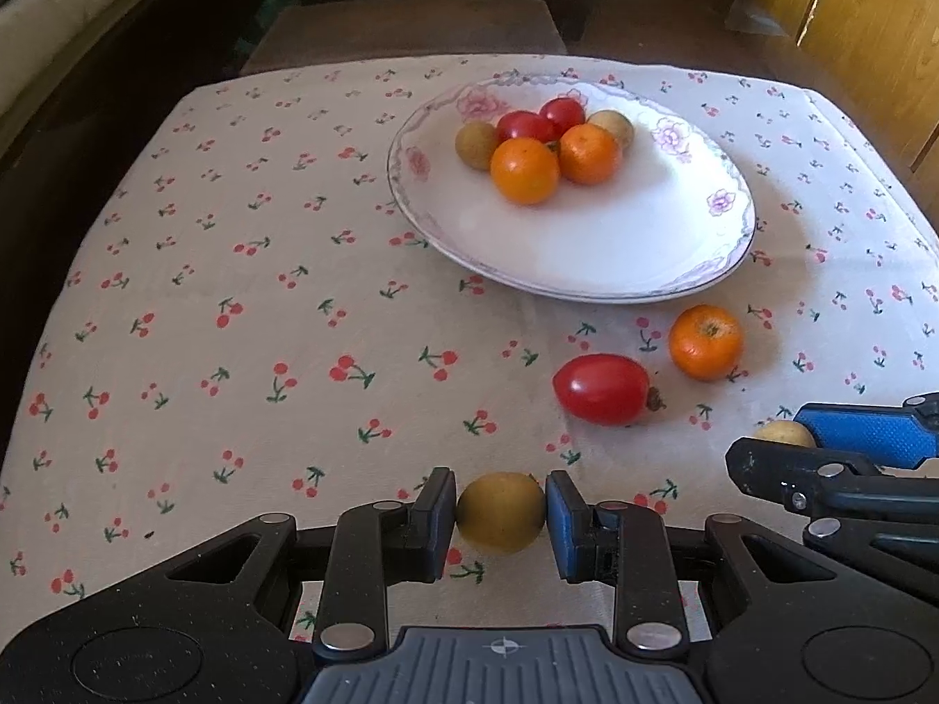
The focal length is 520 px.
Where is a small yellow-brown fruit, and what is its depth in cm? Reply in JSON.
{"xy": [499, 512], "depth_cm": 14.3}
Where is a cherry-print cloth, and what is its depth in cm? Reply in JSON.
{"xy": [256, 340], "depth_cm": 21.2}
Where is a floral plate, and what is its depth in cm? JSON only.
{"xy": [669, 226], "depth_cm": 26.1}
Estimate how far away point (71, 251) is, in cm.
25.2
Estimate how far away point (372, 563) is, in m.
0.082
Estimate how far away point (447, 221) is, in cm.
24.3
